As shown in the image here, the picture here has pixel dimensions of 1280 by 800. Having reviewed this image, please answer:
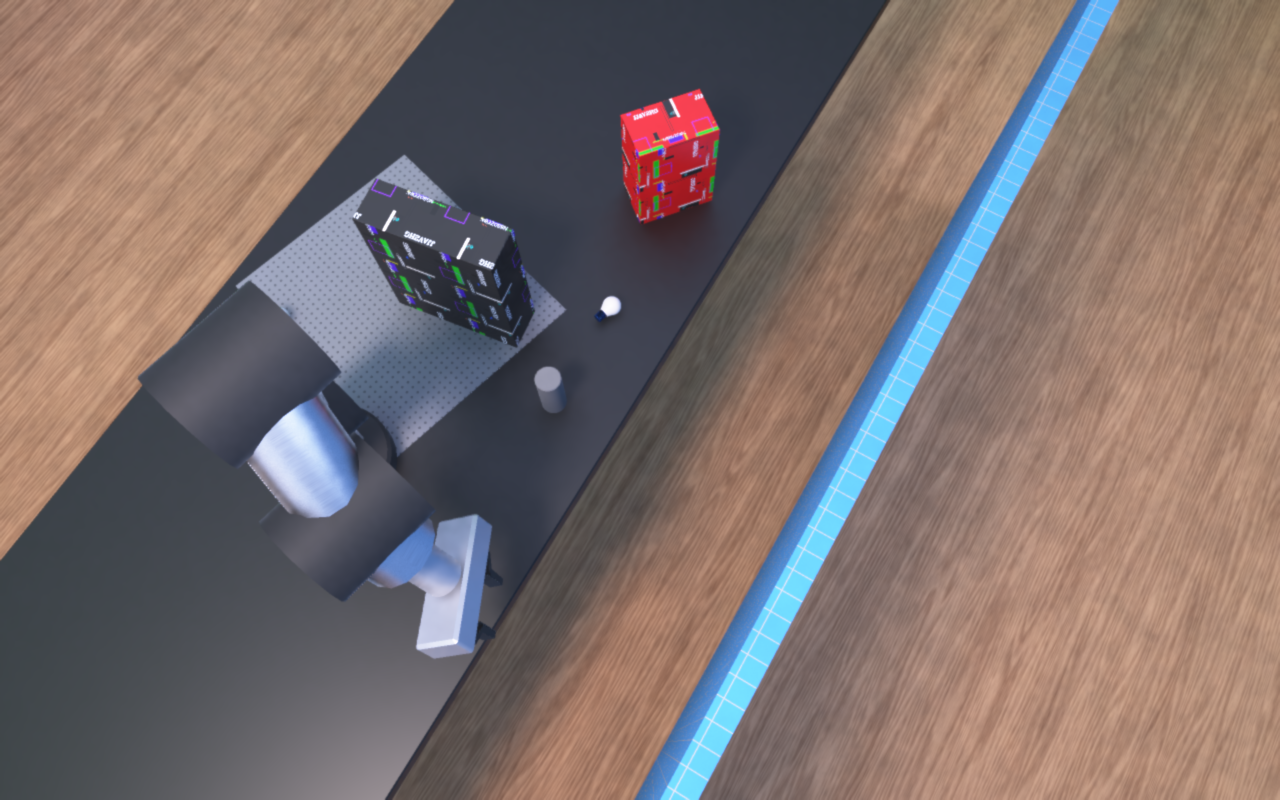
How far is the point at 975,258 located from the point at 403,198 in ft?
2.05

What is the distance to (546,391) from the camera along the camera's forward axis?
1123mm

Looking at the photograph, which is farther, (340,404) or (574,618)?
(574,618)

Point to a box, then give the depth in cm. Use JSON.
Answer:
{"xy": [669, 155], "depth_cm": 115.8}

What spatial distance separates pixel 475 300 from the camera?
1.13 meters

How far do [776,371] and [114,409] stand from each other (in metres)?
1.30

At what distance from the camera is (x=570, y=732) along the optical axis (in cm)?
166.4

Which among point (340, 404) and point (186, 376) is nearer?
point (186, 376)

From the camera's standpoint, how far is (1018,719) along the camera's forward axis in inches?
65.52

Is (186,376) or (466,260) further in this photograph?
(466,260)

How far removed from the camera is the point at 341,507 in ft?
2.59

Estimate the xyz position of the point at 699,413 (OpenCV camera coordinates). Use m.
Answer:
(0.115, 0.026, 1.859)

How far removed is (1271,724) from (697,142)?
143.2cm

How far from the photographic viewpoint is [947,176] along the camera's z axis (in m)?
2.03

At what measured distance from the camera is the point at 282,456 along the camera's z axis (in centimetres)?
75.1

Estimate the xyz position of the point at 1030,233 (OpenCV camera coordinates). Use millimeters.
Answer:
(807, -344, 1984)

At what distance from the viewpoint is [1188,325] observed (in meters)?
1.91

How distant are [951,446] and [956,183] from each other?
1.915ft
